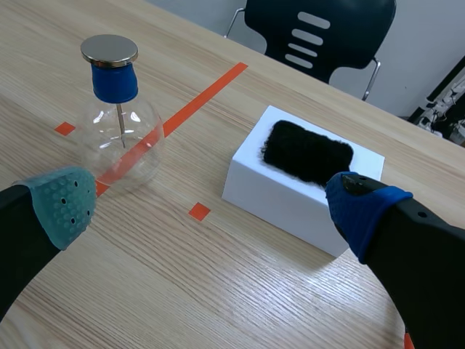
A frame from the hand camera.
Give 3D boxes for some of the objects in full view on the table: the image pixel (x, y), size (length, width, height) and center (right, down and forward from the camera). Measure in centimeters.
1. clear glass bottle: [120, 132], [7.2, 7.0, 15.4], [-11.4, -4.5, 29.1] cm

